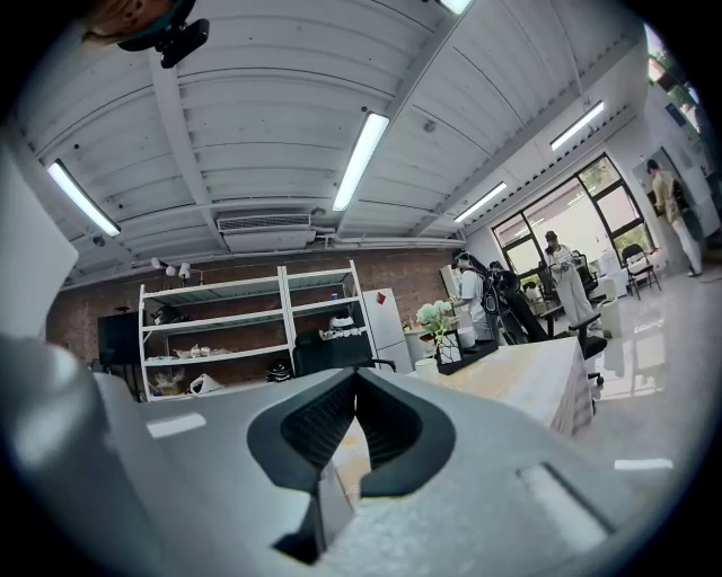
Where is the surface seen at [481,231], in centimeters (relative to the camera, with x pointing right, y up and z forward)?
(318.8, 139.6, 378.7)

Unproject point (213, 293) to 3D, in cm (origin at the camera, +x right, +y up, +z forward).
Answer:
(-193.7, -11.5, 187.2)

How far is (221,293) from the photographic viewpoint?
1960 millimetres

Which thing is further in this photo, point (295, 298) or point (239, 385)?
point (295, 298)

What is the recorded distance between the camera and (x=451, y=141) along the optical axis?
1643 mm

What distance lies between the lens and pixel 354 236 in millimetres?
3489

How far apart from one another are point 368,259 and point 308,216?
1.524 metres

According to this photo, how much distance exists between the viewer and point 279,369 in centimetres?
173.4

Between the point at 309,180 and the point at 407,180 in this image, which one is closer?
the point at 309,180

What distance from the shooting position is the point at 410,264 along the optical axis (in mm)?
3749

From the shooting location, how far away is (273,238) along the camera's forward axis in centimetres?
234.7

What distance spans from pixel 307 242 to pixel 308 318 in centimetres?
130.0

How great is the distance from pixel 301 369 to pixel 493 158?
3887mm

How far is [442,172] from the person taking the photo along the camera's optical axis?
2.197 meters

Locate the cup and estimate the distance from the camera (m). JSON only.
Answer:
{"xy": [426, 364], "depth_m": 0.518}

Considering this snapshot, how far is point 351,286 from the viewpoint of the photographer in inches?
110.29

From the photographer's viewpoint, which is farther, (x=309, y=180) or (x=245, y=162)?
(x=309, y=180)

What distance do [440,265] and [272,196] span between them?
3.941 meters
